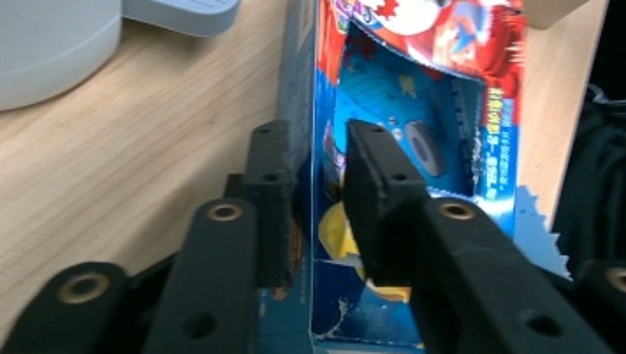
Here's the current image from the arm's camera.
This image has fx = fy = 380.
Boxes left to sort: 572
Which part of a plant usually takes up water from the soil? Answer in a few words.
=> The roots
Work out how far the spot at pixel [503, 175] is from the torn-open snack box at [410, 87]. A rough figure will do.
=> 2 in
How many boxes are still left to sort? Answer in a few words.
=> 572 boxes
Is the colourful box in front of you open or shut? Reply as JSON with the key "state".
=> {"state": "open"}
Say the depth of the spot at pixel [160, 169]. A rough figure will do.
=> 5 in
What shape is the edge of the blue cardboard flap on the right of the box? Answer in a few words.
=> Zigzag, like saw teeth
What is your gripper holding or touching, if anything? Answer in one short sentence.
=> My gripper's fingers are on either side of one wall of a colourful cardboard box.
